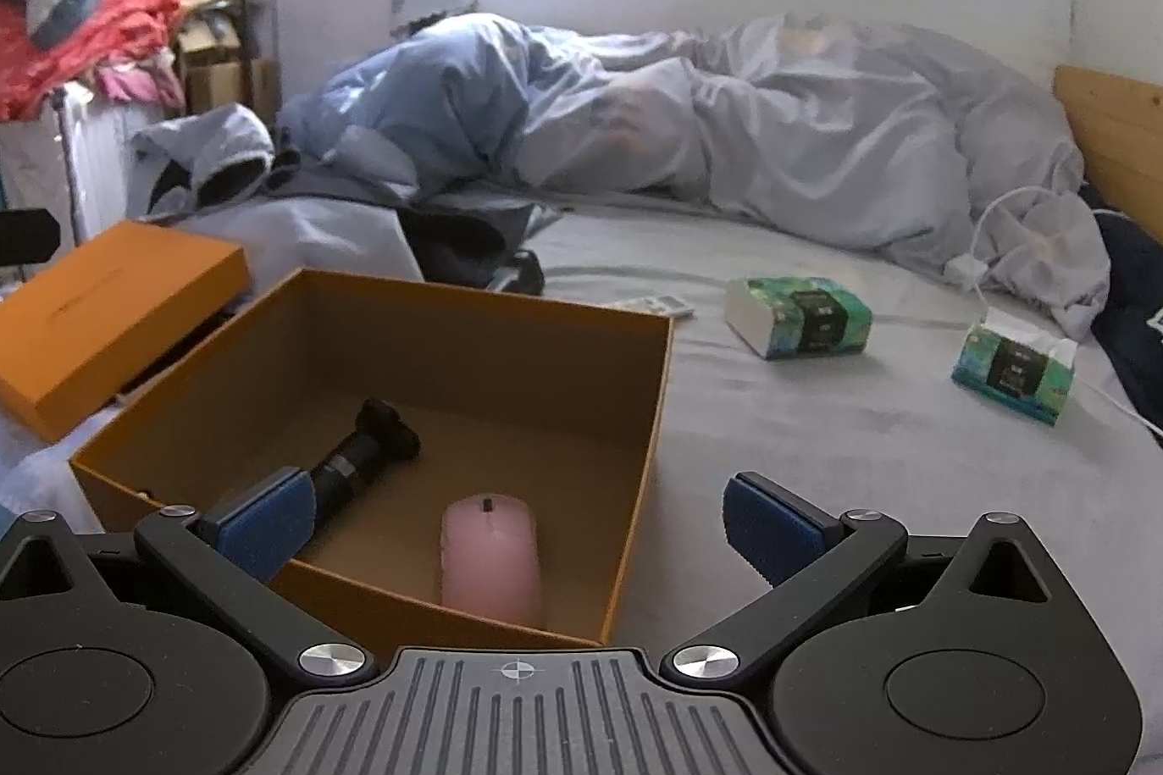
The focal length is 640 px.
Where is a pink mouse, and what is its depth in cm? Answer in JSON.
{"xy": [491, 567], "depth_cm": 31.0}
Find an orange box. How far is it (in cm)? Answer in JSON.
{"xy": [53, 353], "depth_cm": 45.3}
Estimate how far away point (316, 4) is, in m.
1.47
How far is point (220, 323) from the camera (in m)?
0.60
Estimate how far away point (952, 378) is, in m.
0.50
